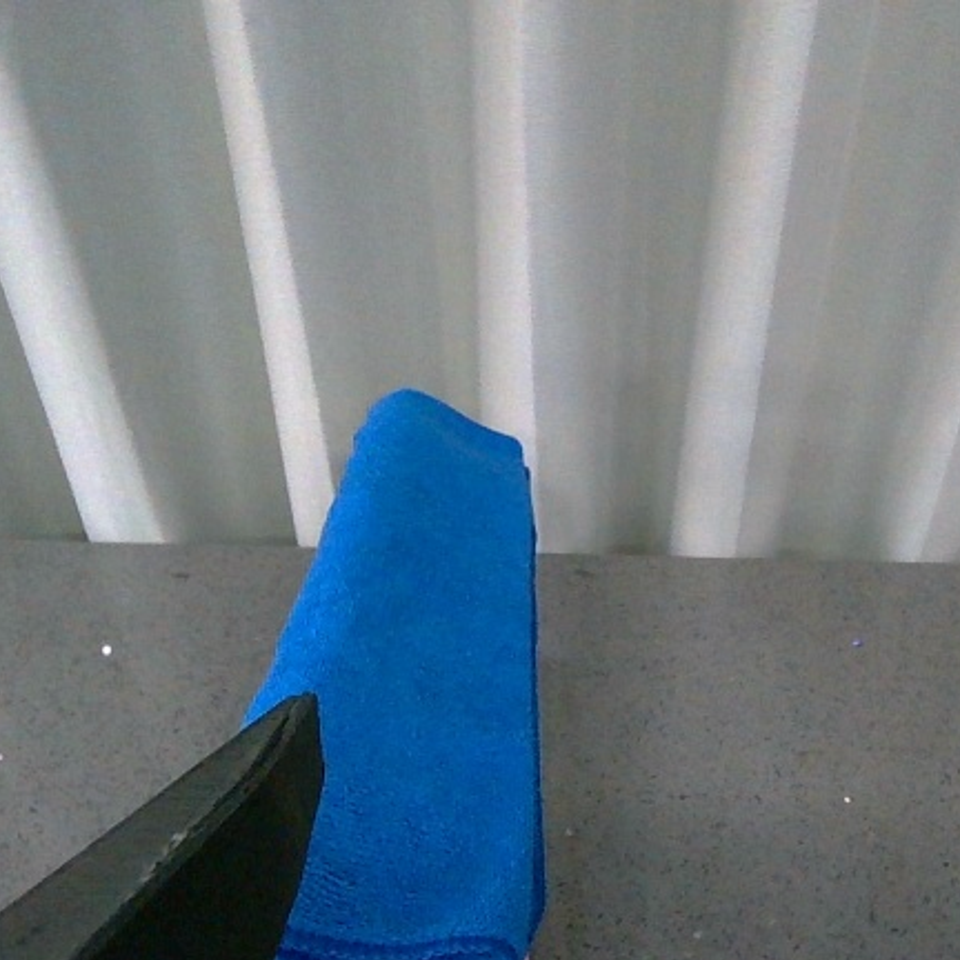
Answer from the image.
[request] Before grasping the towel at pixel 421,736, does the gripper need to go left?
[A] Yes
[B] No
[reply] [A] Yes
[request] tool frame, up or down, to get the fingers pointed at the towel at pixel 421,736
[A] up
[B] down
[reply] [B] down
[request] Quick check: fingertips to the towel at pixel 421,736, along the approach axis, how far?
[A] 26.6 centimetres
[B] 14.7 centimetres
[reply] [B] 14.7 centimetres
